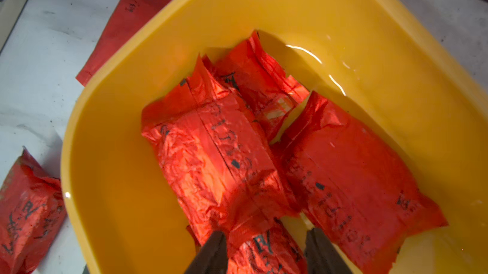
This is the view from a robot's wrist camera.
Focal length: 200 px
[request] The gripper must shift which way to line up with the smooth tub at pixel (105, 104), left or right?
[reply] Left.
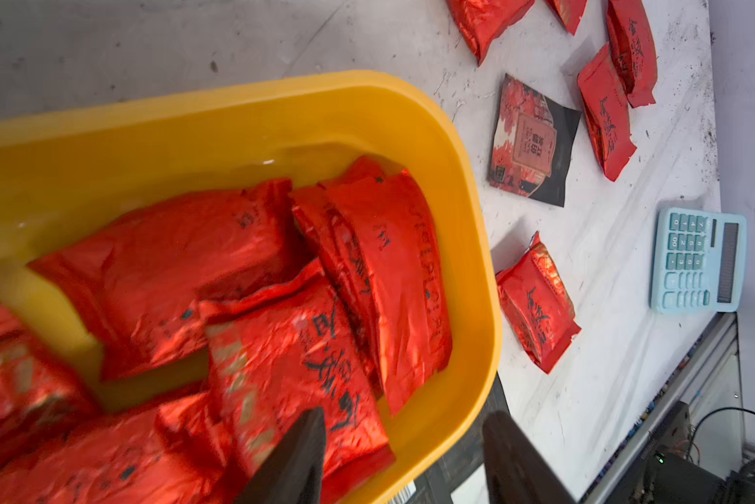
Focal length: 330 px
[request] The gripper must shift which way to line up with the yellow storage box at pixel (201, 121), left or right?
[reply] Left.
